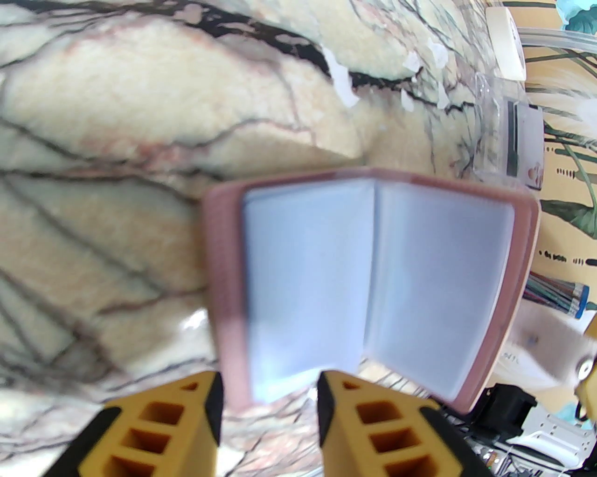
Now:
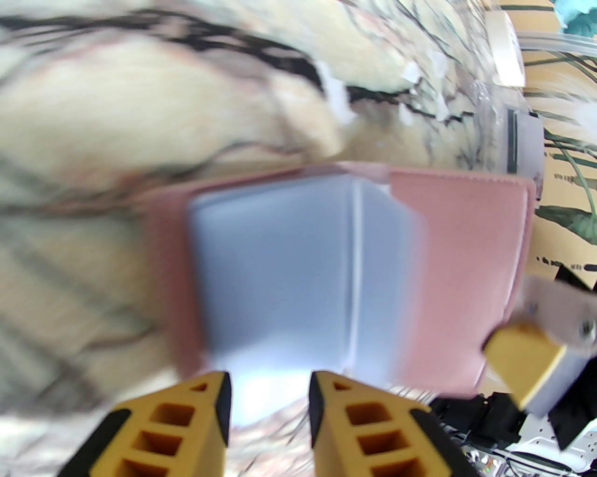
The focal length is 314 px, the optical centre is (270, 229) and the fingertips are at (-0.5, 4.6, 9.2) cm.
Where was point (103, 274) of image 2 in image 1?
[120, 239]
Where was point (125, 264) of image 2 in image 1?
[141, 230]
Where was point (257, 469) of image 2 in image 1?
[263, 448]
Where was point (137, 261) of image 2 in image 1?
[153, 227]
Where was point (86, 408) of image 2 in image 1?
[95, 379]
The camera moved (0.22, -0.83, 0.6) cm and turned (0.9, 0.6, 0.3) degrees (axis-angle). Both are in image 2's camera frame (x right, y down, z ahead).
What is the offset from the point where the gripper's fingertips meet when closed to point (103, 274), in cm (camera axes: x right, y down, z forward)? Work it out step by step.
Match in image 1: (120, 239)
Lens distortion: too large to triangulate
Depth ≈ 8.0 cm
Right of the camera ≈ -4.8 cm
Down from the camera ≈ 1.3 cm
Offset = (right, down, depth) - fingertips = (-4.8, 1.3, 8.0) - (-0.5, 4.6, 9.2) = (-4.3, -3.3, -1.2) cm
Between the fingers? no
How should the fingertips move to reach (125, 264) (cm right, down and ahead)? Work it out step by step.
Match in image 1: (141, 230)
Lens distortion: too large to triangulate
Depth ≈ 8.3 cm
Right of the camera ≈ -4.2 cm
Down from the camera ≈ 1.0 cm
Offset = (right, down, depth) - fingertips = (-4.2, 1.0, 8.3) - (-0.5, 4.6, 9.2) = (-3.7, -3.6, -0.9) cm
Between the fingers? no
